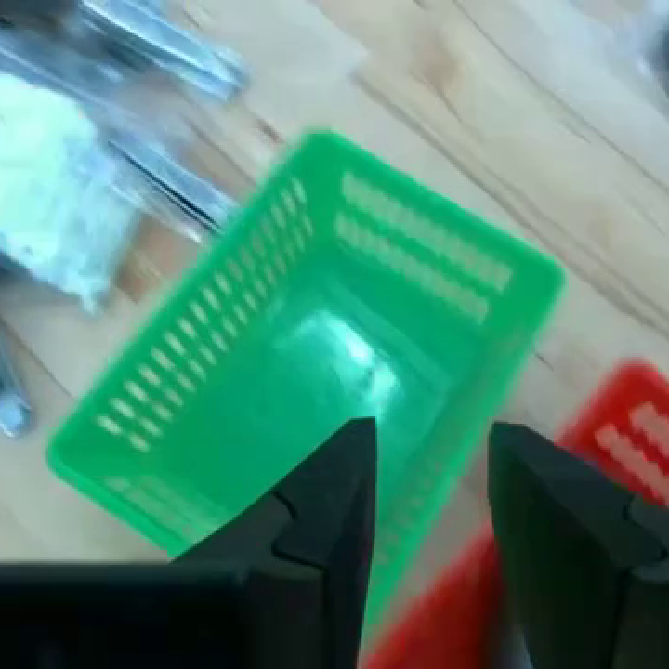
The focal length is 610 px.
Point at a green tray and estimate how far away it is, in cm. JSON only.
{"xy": [361, 305], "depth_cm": 26.7}
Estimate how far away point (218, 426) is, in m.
0.244
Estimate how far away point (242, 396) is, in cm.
24.9
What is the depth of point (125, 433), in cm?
20.7
